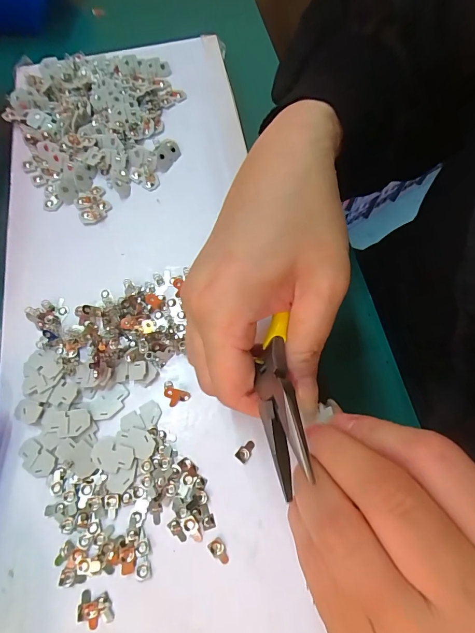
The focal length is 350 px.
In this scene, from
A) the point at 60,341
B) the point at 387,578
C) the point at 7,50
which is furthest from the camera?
the point at 7,50

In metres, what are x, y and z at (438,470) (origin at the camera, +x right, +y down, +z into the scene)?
(0.064, 0.049, 0.112)

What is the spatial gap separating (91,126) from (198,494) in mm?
311

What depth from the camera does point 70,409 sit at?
227 millimetres

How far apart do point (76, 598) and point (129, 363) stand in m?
0.13

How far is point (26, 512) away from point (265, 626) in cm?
15.1

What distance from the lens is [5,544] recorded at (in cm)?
20.5

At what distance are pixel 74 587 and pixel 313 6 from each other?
1.239 feet

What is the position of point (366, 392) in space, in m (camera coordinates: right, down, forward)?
(0.094, 0.056, 0.256)

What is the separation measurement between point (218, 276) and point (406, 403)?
181mm

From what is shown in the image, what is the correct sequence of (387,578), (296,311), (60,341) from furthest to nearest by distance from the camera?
(60,341), (296,311), (387,578)

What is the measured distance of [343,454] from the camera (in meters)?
0.12

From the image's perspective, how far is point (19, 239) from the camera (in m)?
0.28

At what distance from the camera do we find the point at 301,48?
0.780 feet

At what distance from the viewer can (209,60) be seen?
1.140 ft

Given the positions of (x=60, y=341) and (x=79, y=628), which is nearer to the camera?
(x=79, y=628)

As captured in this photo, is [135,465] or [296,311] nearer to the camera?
[296,311]

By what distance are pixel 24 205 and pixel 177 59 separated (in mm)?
206

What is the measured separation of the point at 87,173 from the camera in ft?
0.97

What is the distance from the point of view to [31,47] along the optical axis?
42.9 centimetres

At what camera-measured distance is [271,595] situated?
0.19 metres

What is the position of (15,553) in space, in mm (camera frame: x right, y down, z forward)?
(-129, 138, 203)
